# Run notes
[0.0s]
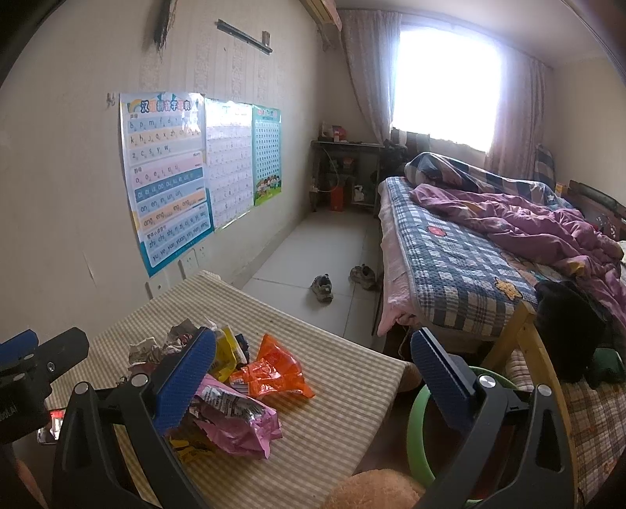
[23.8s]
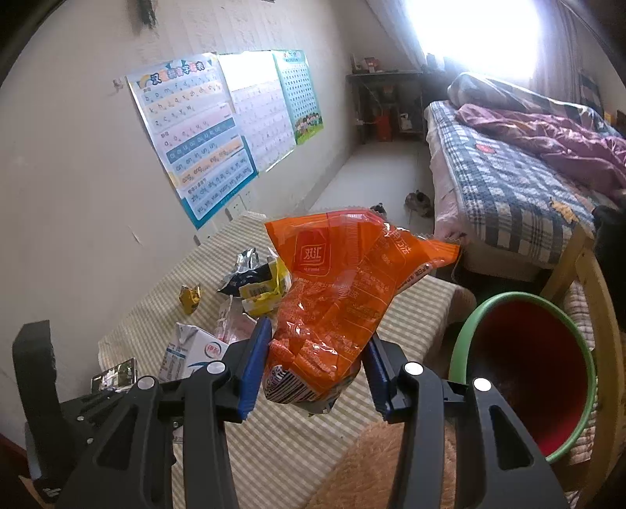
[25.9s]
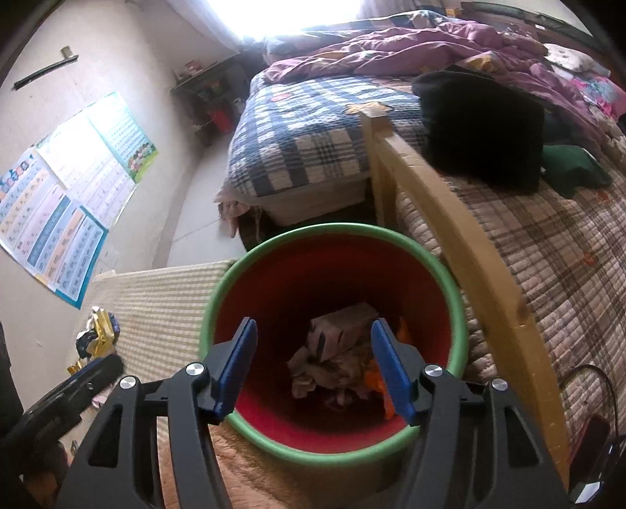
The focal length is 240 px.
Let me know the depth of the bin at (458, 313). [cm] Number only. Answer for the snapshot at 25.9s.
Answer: 16.5
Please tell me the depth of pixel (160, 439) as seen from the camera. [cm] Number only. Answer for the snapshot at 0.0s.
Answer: 3.9
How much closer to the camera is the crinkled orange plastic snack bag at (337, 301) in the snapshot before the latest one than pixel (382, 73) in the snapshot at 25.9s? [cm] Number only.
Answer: 50.9
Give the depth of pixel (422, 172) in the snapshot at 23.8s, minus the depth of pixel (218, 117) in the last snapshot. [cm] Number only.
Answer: -40.3
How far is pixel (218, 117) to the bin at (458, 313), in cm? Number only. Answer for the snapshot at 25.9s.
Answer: 246.8
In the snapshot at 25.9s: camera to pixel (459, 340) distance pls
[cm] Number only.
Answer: 15.3
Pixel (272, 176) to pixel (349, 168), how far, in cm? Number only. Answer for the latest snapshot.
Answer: 13.2
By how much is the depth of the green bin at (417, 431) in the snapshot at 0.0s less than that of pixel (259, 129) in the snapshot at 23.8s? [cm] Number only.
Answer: 74.3
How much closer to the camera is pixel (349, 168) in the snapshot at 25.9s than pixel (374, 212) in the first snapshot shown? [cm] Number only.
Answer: 199.5
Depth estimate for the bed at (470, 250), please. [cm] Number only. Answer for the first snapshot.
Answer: 67.5
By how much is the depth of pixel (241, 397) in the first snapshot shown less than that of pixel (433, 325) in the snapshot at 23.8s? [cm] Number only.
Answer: 5.1
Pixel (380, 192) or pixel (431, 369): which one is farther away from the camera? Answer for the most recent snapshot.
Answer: pixel (380, 192)
